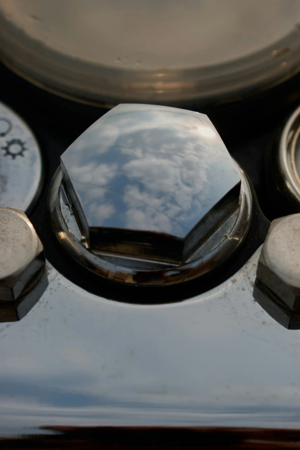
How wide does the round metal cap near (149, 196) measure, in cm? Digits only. 3.9
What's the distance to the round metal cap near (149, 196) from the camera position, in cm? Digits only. 15.1
